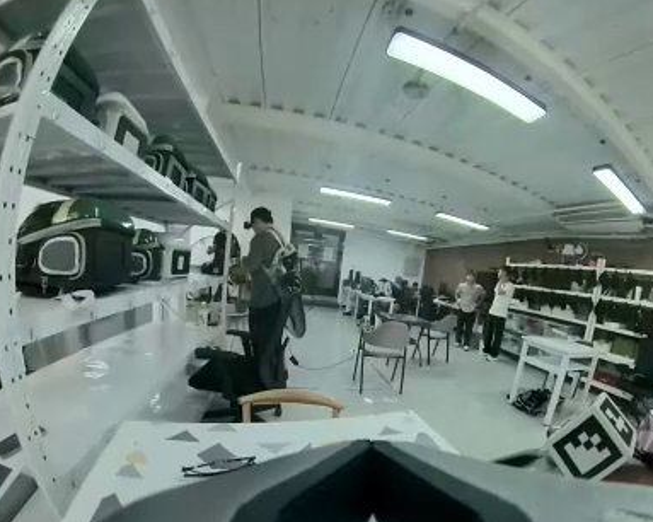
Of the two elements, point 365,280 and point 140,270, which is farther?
point 365,280

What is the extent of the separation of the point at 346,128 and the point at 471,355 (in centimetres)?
385.9

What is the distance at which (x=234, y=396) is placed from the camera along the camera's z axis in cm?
125.6

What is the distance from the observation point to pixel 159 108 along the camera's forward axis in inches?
42.06

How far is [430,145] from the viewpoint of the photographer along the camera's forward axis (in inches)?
116.78

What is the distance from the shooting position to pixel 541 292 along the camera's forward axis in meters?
3.44

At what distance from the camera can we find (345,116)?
2774 millimetres

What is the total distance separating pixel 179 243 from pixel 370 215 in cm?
373.4

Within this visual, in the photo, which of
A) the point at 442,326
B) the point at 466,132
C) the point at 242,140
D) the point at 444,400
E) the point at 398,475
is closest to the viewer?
the point at 398,475

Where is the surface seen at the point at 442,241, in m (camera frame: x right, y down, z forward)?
(2.176, -0.429, 4.620)

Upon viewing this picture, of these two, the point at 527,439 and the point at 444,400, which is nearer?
the point at 527,439

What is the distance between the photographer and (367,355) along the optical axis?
2298 mm

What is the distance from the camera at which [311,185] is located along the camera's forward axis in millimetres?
4924

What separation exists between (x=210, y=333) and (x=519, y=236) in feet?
16.48

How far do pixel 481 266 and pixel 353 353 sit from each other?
2876 millimetres

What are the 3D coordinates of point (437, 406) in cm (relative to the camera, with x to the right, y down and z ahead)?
(102.6, 135.2, 200.3)

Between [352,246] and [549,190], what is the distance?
3354mm

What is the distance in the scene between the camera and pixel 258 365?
137.2 cm

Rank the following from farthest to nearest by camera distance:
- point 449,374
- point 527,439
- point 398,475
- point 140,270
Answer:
1. point 449,374
2. point 527,439
3. point 140,270
4. point 398,475

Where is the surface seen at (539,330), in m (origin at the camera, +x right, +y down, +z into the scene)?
(3.498, 1.012, 3.268)

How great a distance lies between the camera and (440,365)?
3118mm

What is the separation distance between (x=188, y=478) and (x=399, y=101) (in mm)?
2922

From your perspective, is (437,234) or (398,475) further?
(437,234)
